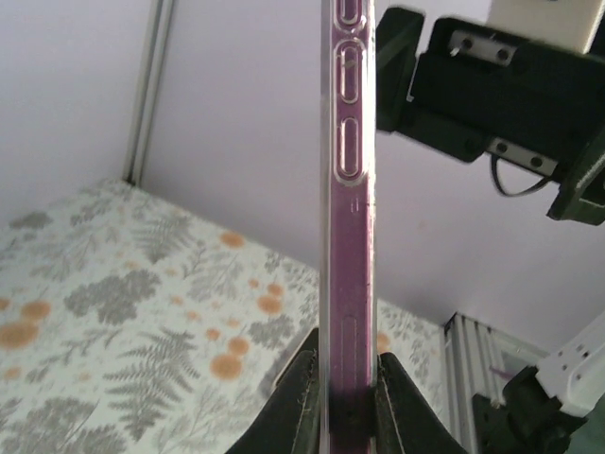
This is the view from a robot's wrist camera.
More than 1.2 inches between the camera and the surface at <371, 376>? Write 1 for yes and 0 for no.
1
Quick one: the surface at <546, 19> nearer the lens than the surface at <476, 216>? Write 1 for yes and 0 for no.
1
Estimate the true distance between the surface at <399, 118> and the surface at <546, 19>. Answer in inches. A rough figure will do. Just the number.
3
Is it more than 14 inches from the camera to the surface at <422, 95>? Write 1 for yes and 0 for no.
0
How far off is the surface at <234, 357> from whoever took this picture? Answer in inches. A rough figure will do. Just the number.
22
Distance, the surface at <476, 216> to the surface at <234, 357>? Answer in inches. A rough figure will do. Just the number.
19
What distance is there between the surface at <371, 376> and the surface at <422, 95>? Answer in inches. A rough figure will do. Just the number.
8
